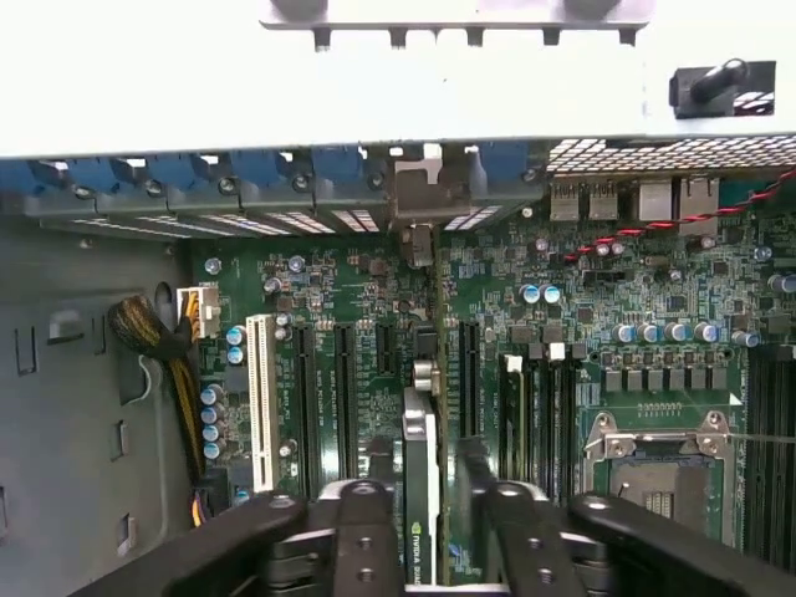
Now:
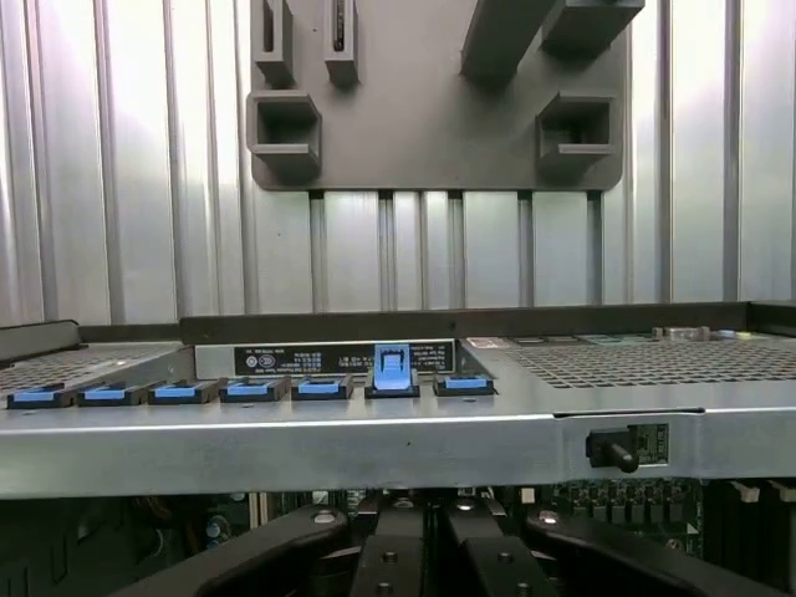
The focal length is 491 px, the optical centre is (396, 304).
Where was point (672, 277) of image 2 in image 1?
hidden
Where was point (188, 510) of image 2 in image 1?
[179, 346]
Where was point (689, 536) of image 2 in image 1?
[732, 408]
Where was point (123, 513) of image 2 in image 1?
[105, 338]
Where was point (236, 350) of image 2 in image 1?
hidden
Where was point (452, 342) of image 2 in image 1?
hidden
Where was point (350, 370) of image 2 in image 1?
hidden
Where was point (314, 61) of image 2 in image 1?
out of view
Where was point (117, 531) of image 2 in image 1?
[98, 356]
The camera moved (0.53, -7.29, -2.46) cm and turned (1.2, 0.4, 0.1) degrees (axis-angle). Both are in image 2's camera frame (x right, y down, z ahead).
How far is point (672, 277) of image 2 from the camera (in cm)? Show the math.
Same point in image 1: hidden, so can't triangulate
Estimated depth ≈ 28.5 cm
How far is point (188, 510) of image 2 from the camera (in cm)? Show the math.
Same point in image 1: (179, 346)
Lens distortion: small
With the camera's turn undone = (179, 346) rotated by (-1.2, -0.4, -0.1) degrees = (175, 357)
Parallax in y = 357 − 510 = -153 px
Pixels from centre = 357 − 304 = 53 px
Depth = (focal length × move down − pixels from centre × move ahead) / parallax = (491 × (-7.29) − 53 × (-2.46)) / (-153) = (-3579.39 − (-130.38)) / (-153) = -3449.01 / (-153) = 22.5 cm
